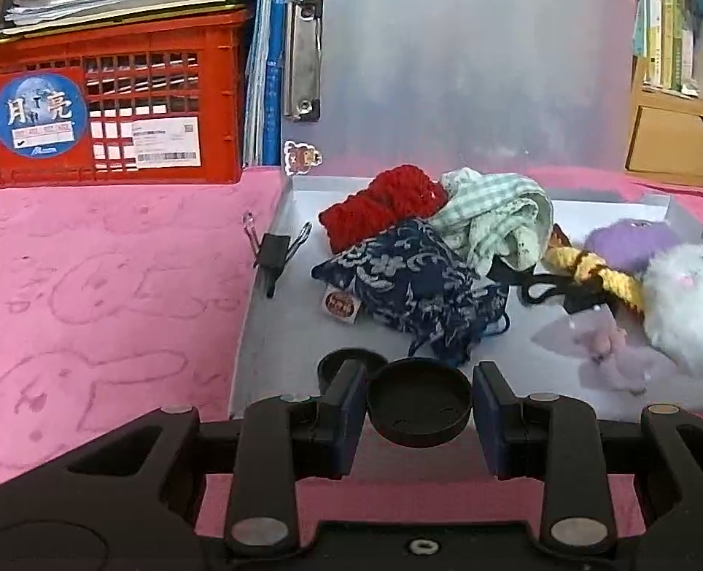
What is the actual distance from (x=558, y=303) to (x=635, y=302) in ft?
0.160

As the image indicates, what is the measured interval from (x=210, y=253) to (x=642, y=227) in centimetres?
29.3

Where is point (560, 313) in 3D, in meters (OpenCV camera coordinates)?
(0.120, 0.017, 0.300)

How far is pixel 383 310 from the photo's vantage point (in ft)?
0.906

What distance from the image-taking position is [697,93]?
50.6cm

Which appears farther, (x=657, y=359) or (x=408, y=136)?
(x=408, y=136)

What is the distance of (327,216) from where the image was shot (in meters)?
0.325

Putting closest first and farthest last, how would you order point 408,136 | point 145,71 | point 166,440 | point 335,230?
point 166,440, point 335,230, point 145,71, point 408,136

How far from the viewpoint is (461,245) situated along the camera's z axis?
0.323 m

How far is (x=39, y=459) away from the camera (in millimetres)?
203

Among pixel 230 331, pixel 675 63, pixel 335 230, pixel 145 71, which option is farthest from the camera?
pixel 675 63

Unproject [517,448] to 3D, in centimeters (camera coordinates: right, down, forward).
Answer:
(3.1, 3.1, 9.7)

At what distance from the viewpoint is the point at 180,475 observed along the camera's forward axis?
0.081 metres

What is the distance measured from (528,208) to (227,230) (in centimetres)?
20.8

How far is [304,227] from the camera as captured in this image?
0.365 metres

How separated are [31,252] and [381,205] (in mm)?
253

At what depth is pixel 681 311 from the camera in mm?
240

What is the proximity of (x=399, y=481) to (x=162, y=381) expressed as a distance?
0.123 meters

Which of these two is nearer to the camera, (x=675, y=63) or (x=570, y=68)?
(x=570, y=68)

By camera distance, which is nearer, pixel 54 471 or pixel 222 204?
pixel 54 471

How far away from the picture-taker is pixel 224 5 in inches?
14.65

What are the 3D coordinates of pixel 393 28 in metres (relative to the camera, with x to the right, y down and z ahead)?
(0.031, -0.213, 0.417)

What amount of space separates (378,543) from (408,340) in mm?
215
